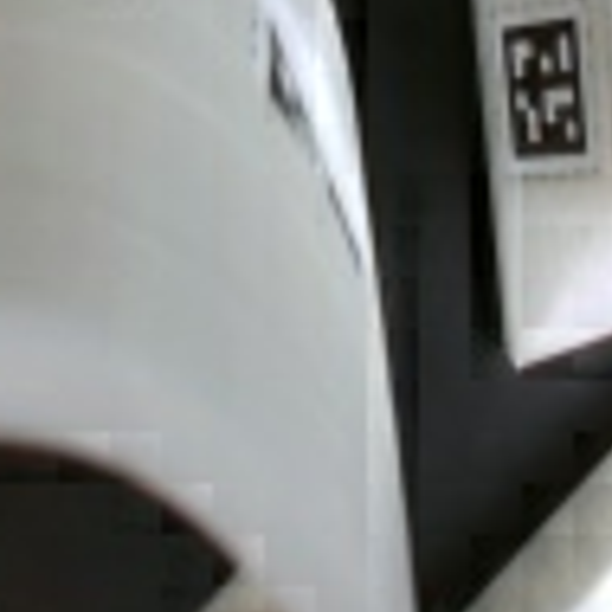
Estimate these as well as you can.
[request] At what distance from the camera does the surface at column 125, row 576 appear?
1: 41.6 cm 2: 28.6 cm
[reply] 2
[request] please estimate depth for the surface at column 531, row 86
1: 25.8 cm 2: 122.5 cm 3: 56.2 cm 4: 267.3 cm
[reply] 1
[request] Could you estimate how far the surface at column 183, row 563 is from the camera?
1: 48.3 cm 2: 17.1 cm 3: 28.7 cm 4: 81.2 cm
[reply] 3
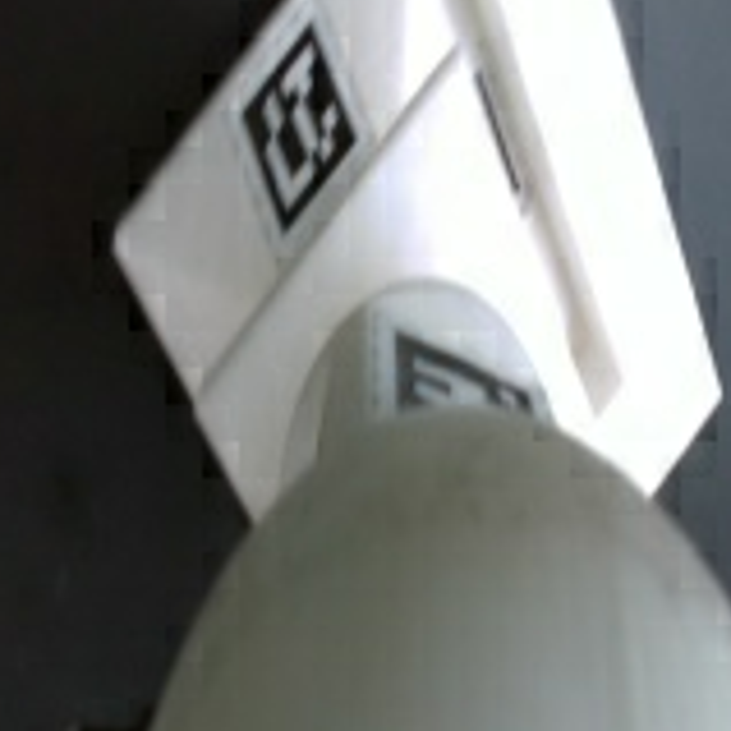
[request] At what distance from the camera does the surface at column 75, row 590 appear?
1: 20.1 cm 2: 43.1 cm
[reply] 1
[request] please estimate depth for the surface at column 664, row 236
1: 28.5 cm 2: 16.9 cm
[reply] 2
[request] Could you estimate how far the surface at column 94, row 365 is from the camera?
1: 18.8 cm 2: 10.5 cm
[reply] 1
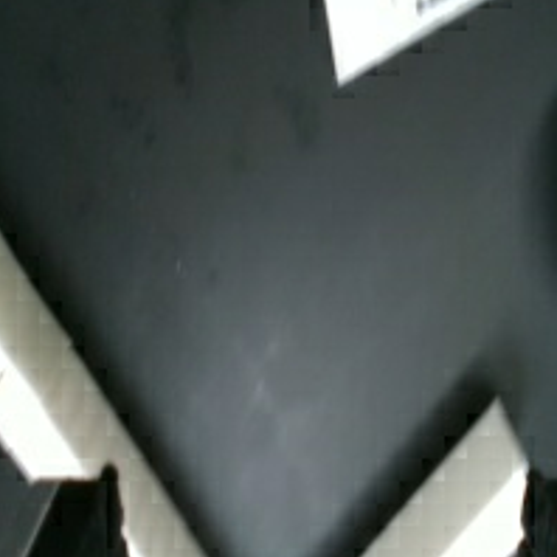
[request] At what distance from the camera does the surface at column 170, row 361 appear?
1: 22.2 cm 2: 12.1 cm
[reply] 1
[request] please estimate depth for the surface at column 251, row 544
1: 5.4 cm 2: 9.0 cm 3: 14.8 cm 4: 24.5 cm
[reply] 4
[request] Could you estimate how far the surface at column 400, row 552 is from the camera?
1: 12.3 cm 2: 22.5 cm 3: 41.2 cm
[reply] 2
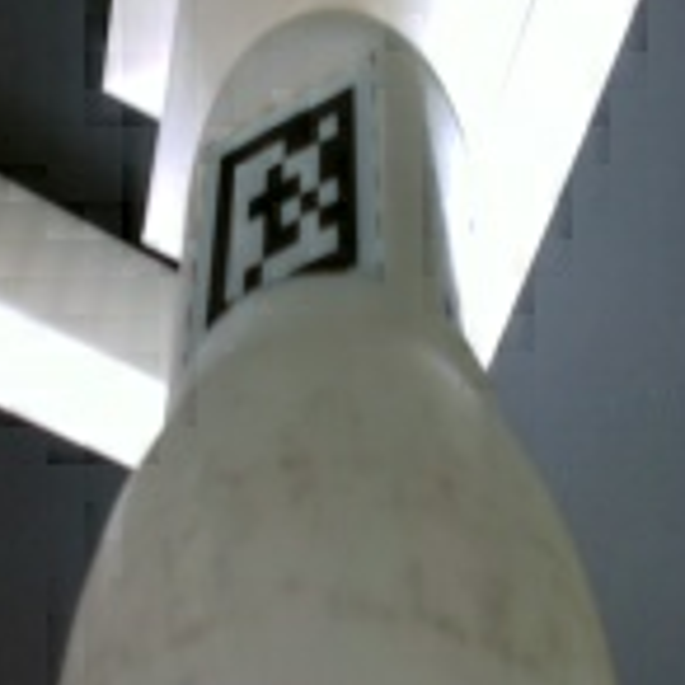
[request] At what distance from the camera does the surface at column 429, row 401 appear?
1: 7.7 cm 2: 3.5 cm 3: 1.6 cm
[reply] 1
[request] please estimate depth for the surface at column 86, row 527
1: 14.2 cm 2: 25.2 cm 3: 8.1 cm
[reply] 2
[request] Could you estimate how far the surface at column 640, row 25 is from the camera?
1: 42.9 cm 2: 19.9 cm 3: 9.3 cm
[reply] 2
